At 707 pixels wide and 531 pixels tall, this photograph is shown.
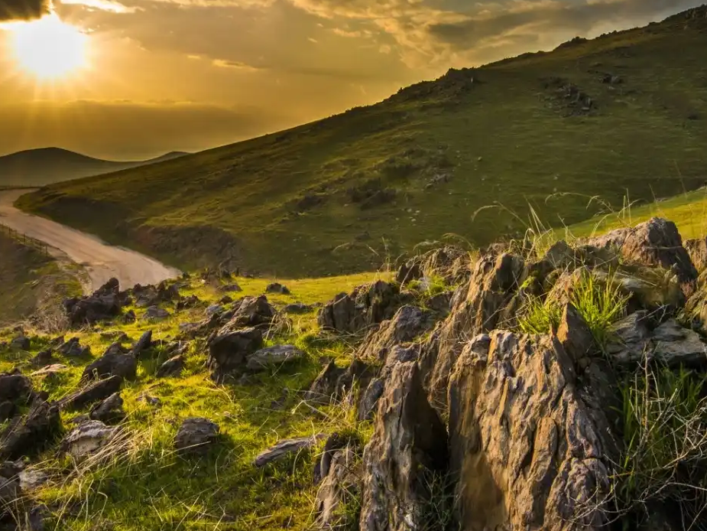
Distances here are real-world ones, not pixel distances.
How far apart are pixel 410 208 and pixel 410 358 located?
68.0m

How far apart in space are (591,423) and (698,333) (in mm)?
2231

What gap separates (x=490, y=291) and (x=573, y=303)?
5.93 ft

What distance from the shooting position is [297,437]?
12.4m

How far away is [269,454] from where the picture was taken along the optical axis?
1187 centimetres

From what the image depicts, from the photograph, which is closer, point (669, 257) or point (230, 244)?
point (669, 257)

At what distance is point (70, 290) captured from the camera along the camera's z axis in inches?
2477

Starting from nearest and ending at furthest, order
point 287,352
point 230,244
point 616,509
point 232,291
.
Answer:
point 616,509 < point 287,352 < point 232,291 < point 230,244

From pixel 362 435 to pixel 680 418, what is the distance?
5.69 metres

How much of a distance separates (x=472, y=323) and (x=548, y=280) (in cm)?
135

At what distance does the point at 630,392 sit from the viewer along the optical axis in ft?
21.3

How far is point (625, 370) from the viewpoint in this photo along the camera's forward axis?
276 inches

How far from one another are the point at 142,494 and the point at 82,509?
0.89 m

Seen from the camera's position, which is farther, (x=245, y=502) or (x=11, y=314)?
(x=11, y=314)

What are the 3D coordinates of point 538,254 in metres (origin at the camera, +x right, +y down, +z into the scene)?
(3.21, -0.19, 10.25)

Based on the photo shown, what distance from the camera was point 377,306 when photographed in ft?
63.1

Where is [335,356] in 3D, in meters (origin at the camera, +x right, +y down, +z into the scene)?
(-0.36, 2.45, 17.72)

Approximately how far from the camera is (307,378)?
16.3 meters

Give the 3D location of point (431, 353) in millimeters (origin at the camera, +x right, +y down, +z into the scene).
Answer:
(1224, 1298, 9337)

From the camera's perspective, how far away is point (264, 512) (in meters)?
10.4

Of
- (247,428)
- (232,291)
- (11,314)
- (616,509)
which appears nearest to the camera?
(616,509)

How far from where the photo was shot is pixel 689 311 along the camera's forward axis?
7.80m

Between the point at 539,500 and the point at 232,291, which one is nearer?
the point at 539,500
